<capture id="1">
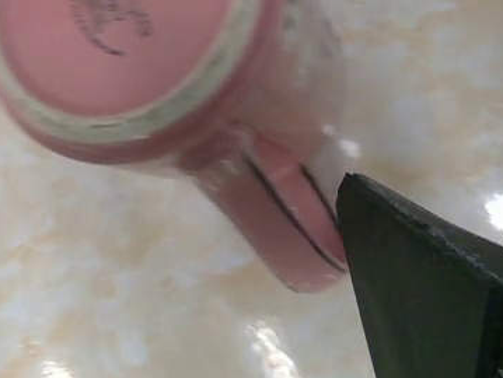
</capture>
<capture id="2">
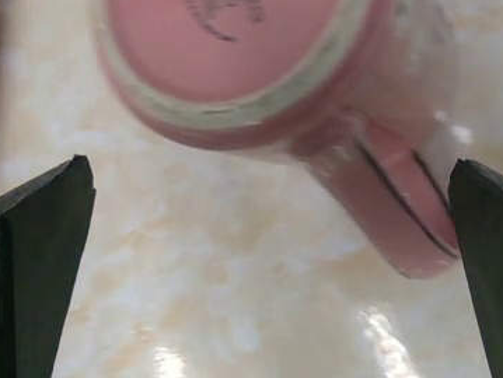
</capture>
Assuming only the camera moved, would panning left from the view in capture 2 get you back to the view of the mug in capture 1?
no
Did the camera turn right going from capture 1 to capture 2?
no
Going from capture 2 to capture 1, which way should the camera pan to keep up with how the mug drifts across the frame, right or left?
left
